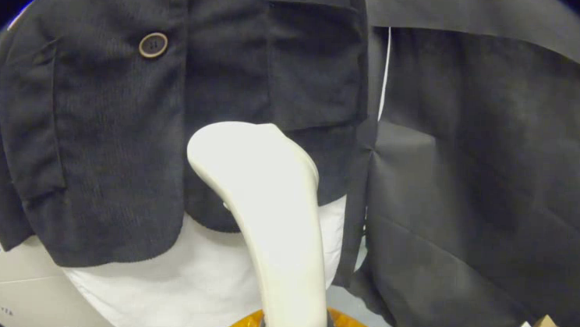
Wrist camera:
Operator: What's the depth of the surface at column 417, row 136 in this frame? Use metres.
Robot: 0.704 metres
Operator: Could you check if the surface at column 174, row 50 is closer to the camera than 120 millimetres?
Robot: no
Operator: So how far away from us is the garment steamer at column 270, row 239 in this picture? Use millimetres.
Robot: 115 millimetres
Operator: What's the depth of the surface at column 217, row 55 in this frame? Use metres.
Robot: 0.176 metres
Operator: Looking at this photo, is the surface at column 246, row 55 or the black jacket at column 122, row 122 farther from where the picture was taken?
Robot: the surface at column 246, row 55
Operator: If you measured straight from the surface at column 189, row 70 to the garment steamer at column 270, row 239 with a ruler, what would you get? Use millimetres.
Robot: 155 millimetres
